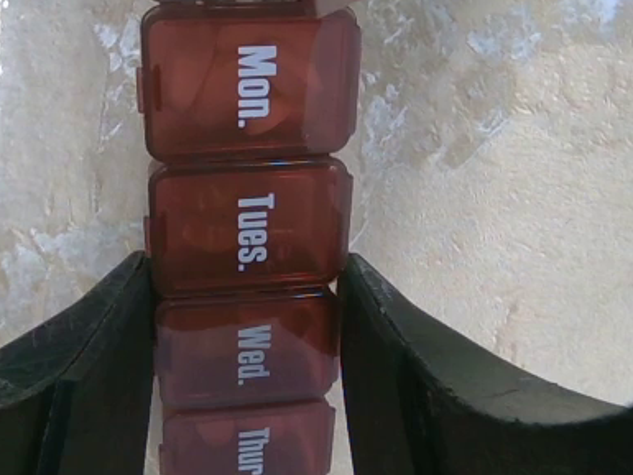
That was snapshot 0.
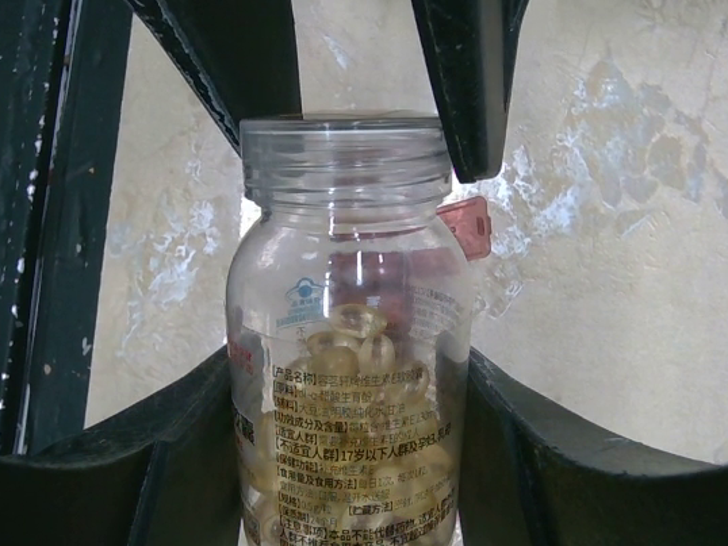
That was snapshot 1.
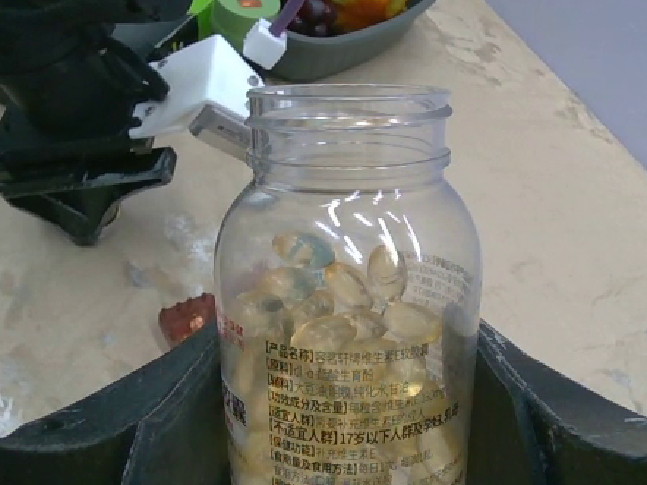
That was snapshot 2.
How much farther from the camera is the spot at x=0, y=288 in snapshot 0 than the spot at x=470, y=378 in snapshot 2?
2.3 inches
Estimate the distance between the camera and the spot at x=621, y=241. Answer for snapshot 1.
10.8 inches
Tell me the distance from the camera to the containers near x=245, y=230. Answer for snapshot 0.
4.9 inches
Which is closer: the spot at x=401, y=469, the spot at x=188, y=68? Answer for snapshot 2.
the spot at x=401, y=469
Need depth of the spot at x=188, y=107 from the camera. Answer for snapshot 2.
11.6 inches
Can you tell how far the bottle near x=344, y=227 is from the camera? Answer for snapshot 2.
3.5 inches
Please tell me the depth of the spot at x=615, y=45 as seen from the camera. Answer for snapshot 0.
7.5 inches
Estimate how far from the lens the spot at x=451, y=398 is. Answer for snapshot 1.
4.1 inches
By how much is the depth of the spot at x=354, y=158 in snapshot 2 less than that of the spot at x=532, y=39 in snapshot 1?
8.2 inches
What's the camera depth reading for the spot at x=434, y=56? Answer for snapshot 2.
25.7 inches
